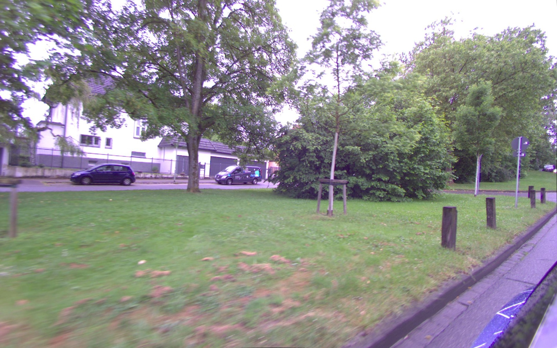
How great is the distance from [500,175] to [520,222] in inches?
1451

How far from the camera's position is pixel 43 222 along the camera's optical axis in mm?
5966

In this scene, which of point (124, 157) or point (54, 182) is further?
point (124, 157)

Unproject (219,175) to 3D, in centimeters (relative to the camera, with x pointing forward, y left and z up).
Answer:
(2804, 541, -48)

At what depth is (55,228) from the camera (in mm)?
5586

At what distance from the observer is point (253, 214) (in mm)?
7735

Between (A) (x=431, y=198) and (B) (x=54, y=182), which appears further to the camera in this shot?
(B) (x=54, y=182)

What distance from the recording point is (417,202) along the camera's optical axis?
13.6m

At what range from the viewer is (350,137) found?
1569cm

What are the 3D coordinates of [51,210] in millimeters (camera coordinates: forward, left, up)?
(7410, 5753, -973)

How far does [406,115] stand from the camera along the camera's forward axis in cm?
1574

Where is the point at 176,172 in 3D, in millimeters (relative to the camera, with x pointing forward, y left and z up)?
(32187, 11010, -157)

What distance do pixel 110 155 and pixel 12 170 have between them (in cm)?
965

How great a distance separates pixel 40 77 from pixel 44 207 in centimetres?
396

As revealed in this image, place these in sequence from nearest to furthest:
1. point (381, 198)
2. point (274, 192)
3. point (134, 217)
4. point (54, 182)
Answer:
1. point (134, 217)
2. point (381, 198)
3. point (274, 192)
4. point (54, 182)

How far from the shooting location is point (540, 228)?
7.76 m

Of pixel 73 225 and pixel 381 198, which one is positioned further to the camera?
pixel 381 198

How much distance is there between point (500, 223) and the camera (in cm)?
751

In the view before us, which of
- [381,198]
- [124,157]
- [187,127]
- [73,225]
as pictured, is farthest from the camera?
[124,157]

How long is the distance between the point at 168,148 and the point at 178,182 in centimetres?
781

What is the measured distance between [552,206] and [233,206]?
13.1 meters

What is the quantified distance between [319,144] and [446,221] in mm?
8123

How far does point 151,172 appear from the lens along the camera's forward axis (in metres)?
27.7
